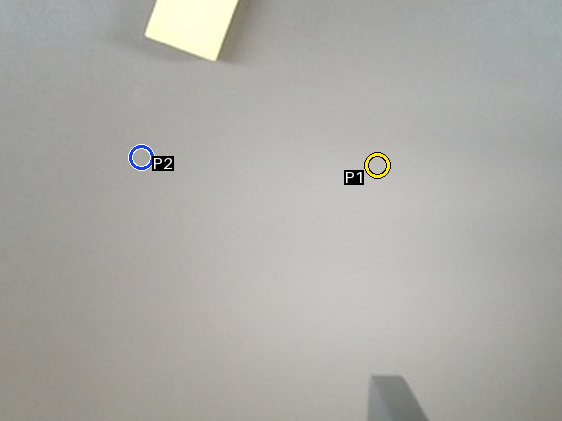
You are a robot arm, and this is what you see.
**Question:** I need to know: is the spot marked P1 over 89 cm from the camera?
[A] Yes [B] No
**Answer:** B

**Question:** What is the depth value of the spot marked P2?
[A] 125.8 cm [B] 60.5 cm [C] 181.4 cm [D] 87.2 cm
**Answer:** B

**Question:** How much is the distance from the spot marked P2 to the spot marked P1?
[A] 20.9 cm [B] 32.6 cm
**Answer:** A

